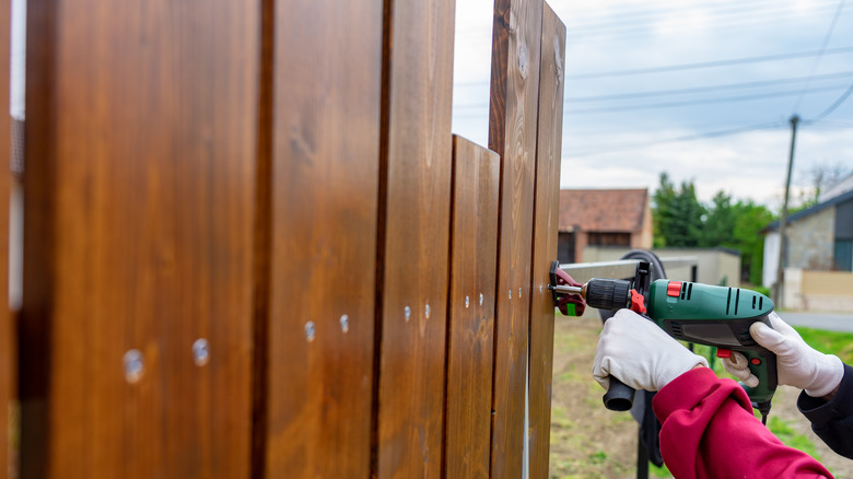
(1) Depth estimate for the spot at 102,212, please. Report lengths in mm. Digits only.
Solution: 639
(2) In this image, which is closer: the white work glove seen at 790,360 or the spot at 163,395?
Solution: spot at 163,395
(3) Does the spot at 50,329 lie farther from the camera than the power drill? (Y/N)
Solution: N.
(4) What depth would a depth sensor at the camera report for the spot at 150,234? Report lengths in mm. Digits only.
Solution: 647
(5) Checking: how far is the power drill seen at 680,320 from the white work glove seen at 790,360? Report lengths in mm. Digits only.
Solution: 163
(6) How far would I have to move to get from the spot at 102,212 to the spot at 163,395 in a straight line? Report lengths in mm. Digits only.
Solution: 194
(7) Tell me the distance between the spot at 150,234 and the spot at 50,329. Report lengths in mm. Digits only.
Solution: 132
